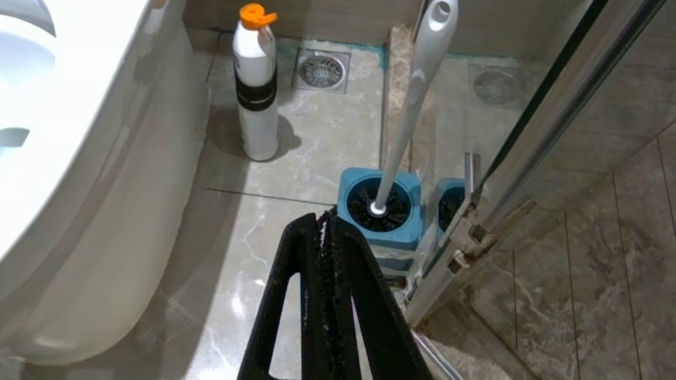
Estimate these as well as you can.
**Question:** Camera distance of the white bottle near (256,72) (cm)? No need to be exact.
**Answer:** I'd estimate 65 cm.

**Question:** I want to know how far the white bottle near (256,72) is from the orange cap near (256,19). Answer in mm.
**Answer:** That's roughly 71 mm.

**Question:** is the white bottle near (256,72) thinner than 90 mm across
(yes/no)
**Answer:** yes

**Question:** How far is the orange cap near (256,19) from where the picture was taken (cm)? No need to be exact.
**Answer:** Approximately 60 cm.

